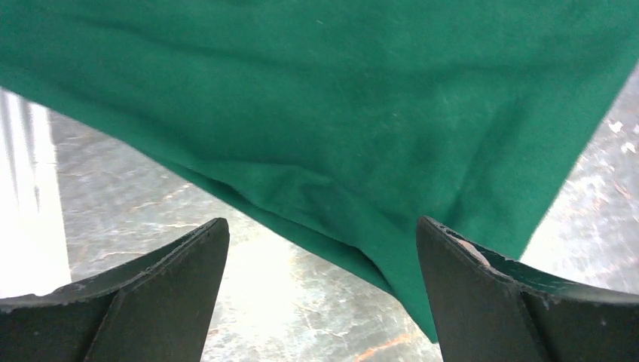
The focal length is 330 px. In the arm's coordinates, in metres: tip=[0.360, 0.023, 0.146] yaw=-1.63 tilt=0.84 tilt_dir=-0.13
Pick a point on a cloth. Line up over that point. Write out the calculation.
Cloth: pixel (358, 115)
Spot straight below the gripper: (314, 206)
Gap right in the image ≈ 0.033 m
Gap up in the image ≈ 0.062 m
Image right, in the arm's axes = (cos(yaw), sin(yaw)) = (cos(-1.63), sin(-1.63)) = (-0.059, -0.998)
Image up, in the arm's axes = (-sin(yaw), cos(yaw)) = (0.998, -0.059)
Move = gap right × image right + gap up × image up = 0.033 × (-0.059, -0.998) + 0.062 × (0.998, -0.059) = (0.060, -0.037) m
Target = tip + move = (0.360, 0.023) + (0.060, -0.037) = (0.420, -0.014) m
Length of the move = √(0.060² + (-0.037)²) = 0.070 m
Lined up to begin with (within 0.02 m)? 0.070 ≥ 0.02, so no
